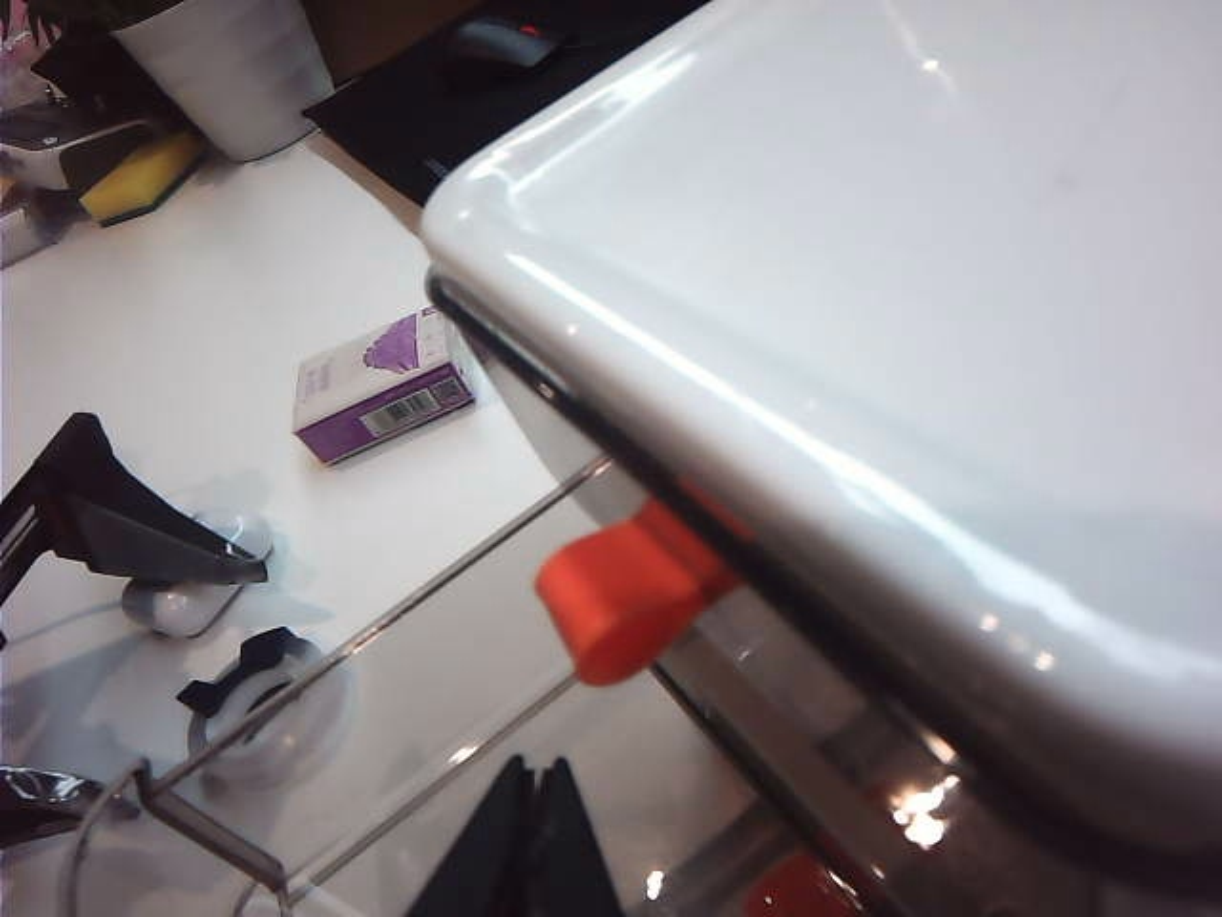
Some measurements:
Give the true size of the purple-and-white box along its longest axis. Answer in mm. 75 millimeters
